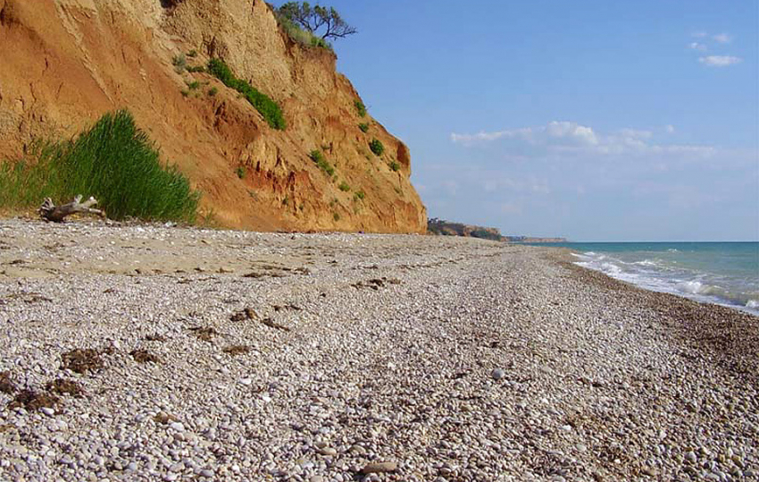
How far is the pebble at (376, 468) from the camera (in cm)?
317.0
